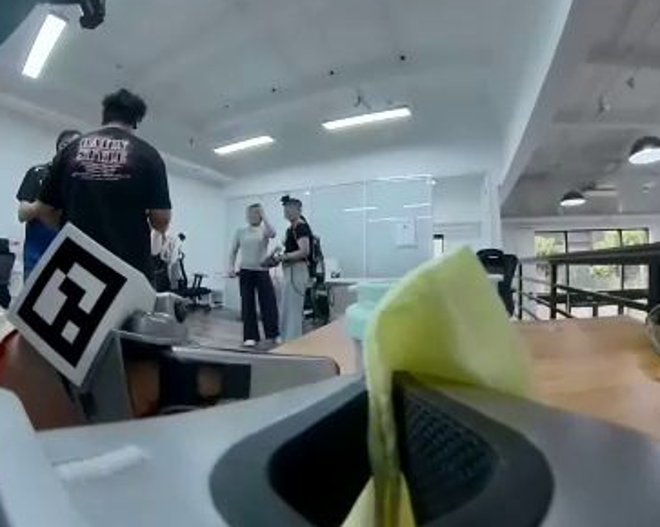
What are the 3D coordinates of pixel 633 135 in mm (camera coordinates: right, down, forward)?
(5752, -2421, 2975)

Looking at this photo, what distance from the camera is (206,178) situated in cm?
570.3

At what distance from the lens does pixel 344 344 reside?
70.8cm

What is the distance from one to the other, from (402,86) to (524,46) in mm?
2322

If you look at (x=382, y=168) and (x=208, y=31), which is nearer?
(x=208, y=31)

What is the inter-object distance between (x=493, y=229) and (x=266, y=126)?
4469 millimetres

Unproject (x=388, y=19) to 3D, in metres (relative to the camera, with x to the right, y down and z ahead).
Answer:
(0.560, -2.873, 2.481)

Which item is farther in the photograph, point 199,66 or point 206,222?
point 206,222

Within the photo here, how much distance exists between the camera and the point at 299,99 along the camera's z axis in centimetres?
409.6

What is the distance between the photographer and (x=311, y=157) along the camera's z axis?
5.105 metres

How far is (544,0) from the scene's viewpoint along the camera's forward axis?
0.910 meters

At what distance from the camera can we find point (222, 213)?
19.900ft

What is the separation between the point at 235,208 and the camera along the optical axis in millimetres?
5888

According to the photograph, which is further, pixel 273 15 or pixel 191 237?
pixel 191 237

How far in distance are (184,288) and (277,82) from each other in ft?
13.222

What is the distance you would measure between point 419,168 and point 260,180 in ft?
10.687

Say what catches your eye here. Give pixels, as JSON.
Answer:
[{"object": "cloth", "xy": [426, 317]}]

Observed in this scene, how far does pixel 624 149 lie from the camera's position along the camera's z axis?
11.399 ft
